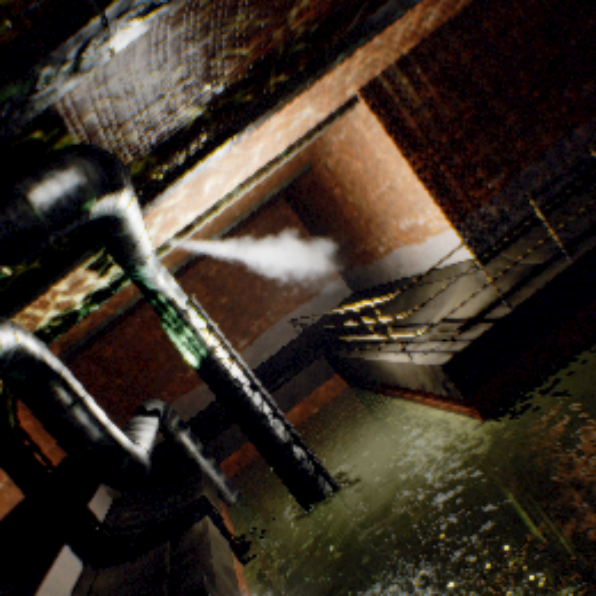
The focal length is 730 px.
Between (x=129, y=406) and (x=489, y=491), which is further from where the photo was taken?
(x=129, y=406)

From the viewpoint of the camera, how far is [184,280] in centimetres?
2354

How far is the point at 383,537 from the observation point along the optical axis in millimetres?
20147

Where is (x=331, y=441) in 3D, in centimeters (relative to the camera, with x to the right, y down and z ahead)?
(97, 439, 2167)

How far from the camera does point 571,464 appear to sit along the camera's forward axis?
40.0 ft

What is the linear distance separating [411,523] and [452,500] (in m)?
1.96

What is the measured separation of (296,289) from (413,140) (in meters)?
10.2

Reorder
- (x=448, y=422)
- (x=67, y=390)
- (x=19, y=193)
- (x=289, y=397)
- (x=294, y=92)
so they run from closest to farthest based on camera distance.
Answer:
(x=19, y=193) < (x=67, y=390) < (x=294, y=92) < (x=448, y=422) < (x=289, y=397)

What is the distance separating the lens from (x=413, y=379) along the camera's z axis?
13969 millimetres

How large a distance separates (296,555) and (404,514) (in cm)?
354

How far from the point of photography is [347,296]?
24312 millimetres

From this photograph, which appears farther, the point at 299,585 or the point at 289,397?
the point at 289,397

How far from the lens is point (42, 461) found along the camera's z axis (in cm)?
1492

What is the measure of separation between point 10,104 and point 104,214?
236 centimetres

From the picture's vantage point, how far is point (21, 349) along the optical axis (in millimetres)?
7370

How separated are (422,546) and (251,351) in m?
8.61

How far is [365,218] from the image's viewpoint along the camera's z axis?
1848 cm

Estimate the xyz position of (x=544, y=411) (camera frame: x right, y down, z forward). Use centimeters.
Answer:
(400, 194, 1216)

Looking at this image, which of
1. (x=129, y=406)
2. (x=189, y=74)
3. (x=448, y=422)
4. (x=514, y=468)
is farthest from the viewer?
(x=129, y=406)

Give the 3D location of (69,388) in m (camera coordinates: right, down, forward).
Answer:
(-2.55, 1.04, 7.97)

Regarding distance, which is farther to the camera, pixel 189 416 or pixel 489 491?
pixel 189 416

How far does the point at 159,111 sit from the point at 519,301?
7105 mm

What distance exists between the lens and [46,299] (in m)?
12.0
